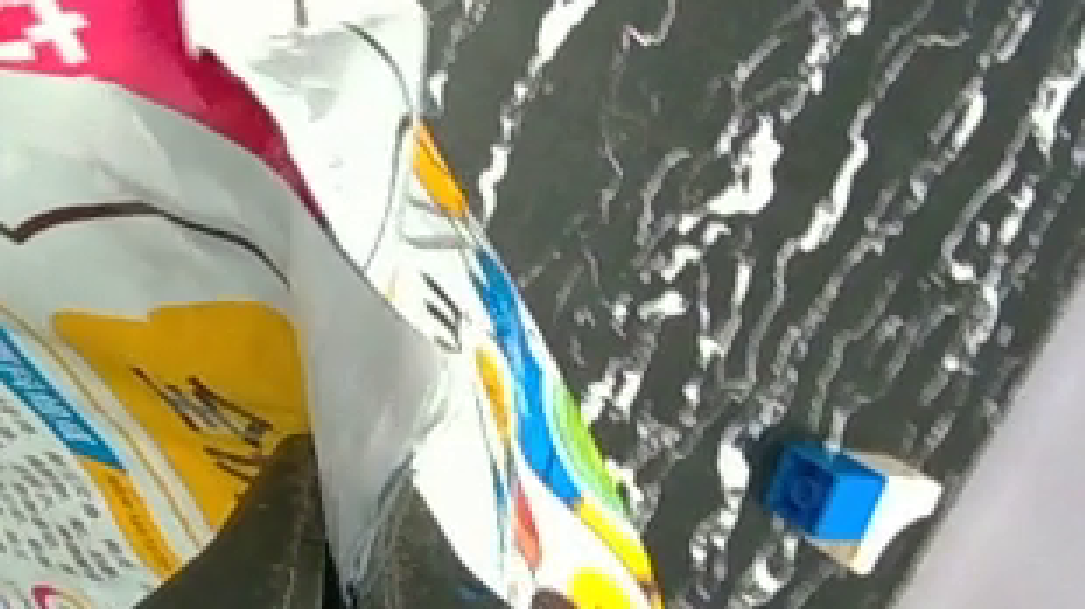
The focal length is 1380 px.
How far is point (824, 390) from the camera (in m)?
0.63
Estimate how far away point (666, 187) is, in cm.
53.4
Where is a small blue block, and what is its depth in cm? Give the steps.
Position in the image: (824, 491)
Opposite edges: (775, 470), (869, 517)
Apparent size = sqrt((869 - 775)^2 + (517 - 470)^2) = 105 px
True size: about 4.5 cm
Depth = focal length * true size / apparent size = 1380 * 4.5 / 105 = 59.1 cm
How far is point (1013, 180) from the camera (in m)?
0.64
